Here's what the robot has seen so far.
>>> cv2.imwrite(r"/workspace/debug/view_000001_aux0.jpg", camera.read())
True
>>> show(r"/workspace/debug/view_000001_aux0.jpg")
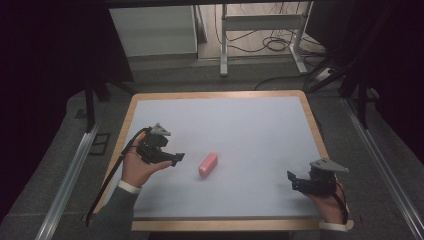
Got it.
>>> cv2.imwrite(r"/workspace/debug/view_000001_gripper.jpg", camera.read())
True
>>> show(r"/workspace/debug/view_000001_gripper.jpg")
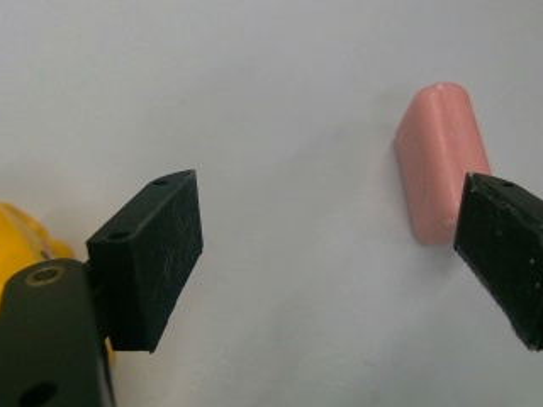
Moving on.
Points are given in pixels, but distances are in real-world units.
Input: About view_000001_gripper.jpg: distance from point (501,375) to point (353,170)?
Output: Around 141 millimeters.
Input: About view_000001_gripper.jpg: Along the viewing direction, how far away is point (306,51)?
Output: Depth: 261 millimeters.
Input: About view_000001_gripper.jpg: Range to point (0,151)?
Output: Estimated at 250 millimeters.
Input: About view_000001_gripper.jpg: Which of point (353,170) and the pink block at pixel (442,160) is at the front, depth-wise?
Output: Closer: the pink block at pixel (442,160)
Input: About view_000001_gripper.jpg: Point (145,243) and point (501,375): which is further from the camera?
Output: point (501,375)
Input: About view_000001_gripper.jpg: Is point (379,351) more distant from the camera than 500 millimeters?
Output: No.
